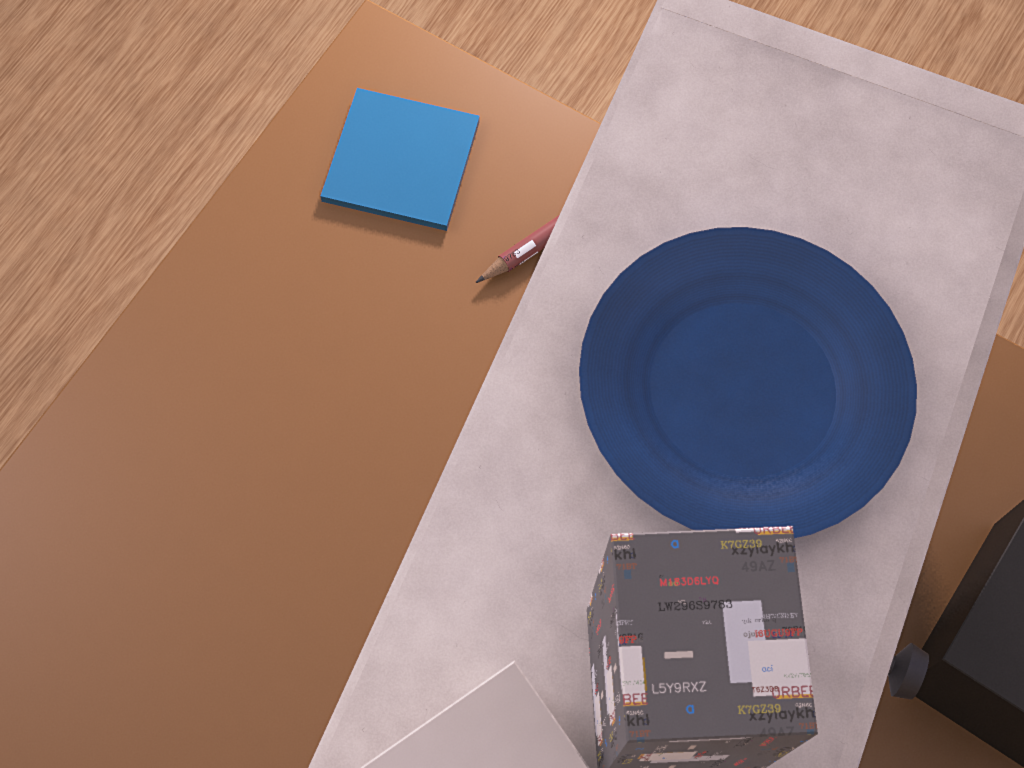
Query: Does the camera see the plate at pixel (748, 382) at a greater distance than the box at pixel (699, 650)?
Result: Yep.
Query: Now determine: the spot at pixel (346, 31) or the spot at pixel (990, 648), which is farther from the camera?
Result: Looks like the spot at pixel (346, 31).
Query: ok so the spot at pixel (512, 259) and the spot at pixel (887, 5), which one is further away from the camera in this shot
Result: My answer is the spot at pixel (887, 5).
